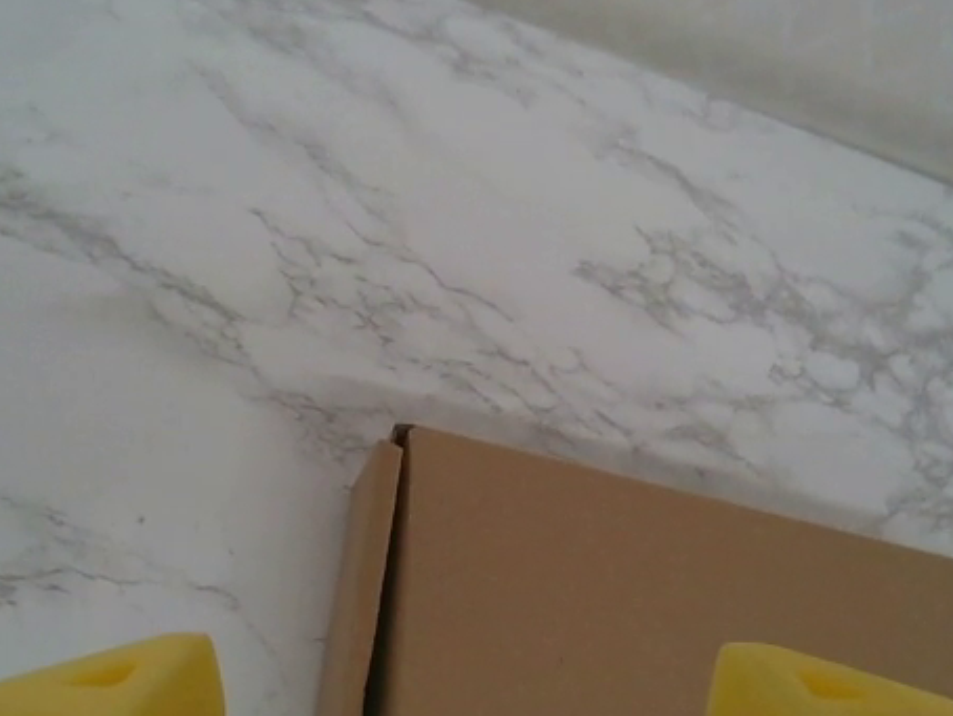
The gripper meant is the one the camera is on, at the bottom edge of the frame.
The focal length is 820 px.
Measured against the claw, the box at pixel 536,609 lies right.
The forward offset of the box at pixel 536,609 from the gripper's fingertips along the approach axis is 13 cm.
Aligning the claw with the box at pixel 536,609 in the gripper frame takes 2 cm to the right and 10 cm down.
